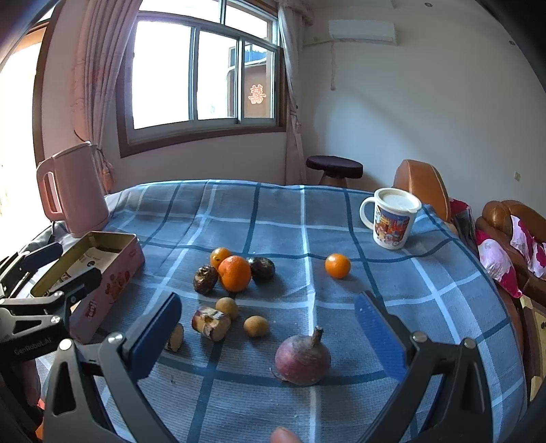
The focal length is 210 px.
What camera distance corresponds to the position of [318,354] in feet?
0.498

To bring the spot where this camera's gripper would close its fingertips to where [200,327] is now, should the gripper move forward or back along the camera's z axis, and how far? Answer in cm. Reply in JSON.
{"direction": "forward", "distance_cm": 6.7}

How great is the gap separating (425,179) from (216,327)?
1.377m

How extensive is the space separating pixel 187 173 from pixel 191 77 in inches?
30.97

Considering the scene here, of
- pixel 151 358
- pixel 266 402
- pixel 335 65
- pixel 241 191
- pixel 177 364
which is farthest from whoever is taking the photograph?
pixel 335 65

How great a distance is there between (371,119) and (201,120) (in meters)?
1.847

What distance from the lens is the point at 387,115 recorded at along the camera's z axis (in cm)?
178.4

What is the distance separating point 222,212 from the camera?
0.452m

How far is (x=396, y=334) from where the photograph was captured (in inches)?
2.60

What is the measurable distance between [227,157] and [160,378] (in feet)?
5.837

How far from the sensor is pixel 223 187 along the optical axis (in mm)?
483

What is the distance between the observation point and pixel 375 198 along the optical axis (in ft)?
1.155

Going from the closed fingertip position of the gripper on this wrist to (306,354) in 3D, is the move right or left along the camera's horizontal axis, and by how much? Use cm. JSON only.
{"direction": "right", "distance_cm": 3.3}

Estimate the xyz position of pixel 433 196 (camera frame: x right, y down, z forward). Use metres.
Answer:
(0.976, -0.214, 0.915)

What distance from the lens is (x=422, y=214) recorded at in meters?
0.379

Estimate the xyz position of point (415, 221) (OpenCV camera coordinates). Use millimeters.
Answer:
(338, -27, 387)

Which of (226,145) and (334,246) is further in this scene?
(226,145)

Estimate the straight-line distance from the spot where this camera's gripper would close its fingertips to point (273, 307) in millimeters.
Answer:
135

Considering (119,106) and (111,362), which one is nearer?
(111,362)

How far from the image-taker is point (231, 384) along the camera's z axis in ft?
0.530

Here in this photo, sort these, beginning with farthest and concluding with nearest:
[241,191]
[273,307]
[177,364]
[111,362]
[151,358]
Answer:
[241,191] > [273,307] > [177,364] > [151,358] > [111,362]

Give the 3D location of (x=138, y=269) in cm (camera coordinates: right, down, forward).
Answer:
(-21.6, 6.1, 30.0)

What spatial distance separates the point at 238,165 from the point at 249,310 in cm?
178.7

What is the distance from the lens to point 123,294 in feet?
0.819

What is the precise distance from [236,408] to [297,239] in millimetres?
304

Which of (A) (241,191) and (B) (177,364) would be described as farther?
(A) (241,191)

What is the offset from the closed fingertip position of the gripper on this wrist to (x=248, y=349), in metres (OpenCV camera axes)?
(-0.020, 0.088, 0.069)
